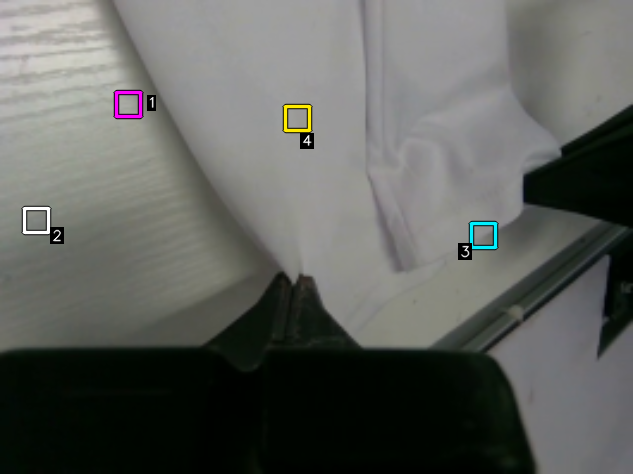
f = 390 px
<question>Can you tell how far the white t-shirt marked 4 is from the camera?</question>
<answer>approximately 0.163 metres</answer>
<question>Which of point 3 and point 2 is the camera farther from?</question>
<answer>point 3</answer>
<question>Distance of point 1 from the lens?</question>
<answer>approximately 0.134 metres</answer>
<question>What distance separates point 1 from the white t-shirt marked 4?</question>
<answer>approximately 0.065 metres</answer>
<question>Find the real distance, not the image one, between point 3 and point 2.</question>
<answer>approximately 0.193 metres</answer>
